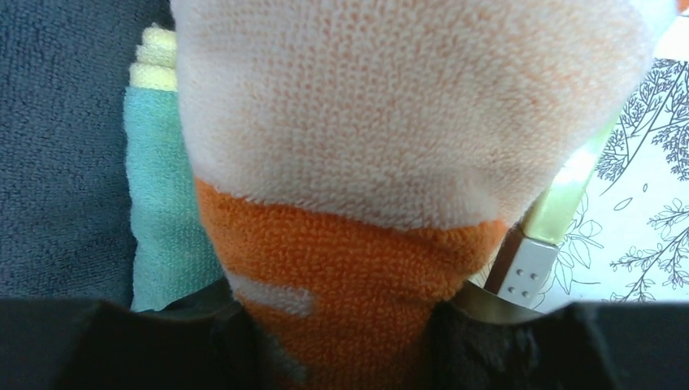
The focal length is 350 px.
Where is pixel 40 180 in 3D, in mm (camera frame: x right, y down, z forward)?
(-83, -5, 94)

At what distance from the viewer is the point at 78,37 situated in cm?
8.7

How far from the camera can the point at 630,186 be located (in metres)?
0.168

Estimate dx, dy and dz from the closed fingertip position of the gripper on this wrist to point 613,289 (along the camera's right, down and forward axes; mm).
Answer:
(139, 30, 33)

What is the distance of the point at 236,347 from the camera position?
0.235 ft

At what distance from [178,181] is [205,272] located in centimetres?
2.8

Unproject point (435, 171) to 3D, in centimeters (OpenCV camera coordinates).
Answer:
(1.5, -0.5, 6.1)

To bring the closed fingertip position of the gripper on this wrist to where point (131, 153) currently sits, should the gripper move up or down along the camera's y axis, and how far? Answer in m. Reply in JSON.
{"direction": "up", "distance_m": 0.030}

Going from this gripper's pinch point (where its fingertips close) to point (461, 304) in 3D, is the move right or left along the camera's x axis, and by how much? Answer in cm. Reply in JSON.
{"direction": "right", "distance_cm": 2.6}

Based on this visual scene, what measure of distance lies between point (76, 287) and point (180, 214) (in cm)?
4.7

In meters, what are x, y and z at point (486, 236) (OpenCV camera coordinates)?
(0.027, 0.007, 0.069)

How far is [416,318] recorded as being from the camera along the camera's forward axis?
0.076 metres

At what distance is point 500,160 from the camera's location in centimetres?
6.2

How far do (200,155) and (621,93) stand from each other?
77mm

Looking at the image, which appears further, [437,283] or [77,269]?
[77,269]

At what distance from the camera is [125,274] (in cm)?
11.5

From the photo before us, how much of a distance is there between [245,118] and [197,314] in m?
0.036

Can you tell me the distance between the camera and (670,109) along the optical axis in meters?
0.156

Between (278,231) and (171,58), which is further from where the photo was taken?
(171,58)

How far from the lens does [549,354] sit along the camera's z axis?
42 mm

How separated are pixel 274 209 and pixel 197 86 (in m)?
0.026

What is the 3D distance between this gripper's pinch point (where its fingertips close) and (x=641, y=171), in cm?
14.4

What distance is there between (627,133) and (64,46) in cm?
21.5

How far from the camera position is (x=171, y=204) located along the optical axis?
95 mm
